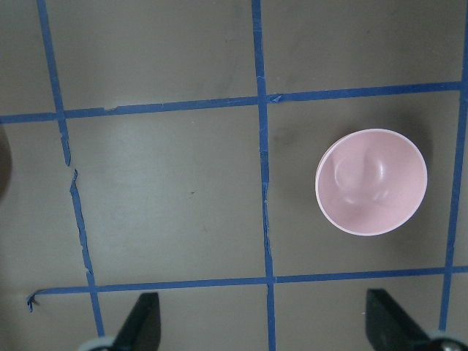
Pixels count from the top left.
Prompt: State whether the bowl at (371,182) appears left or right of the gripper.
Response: right

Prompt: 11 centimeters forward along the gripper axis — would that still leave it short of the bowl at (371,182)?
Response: yes

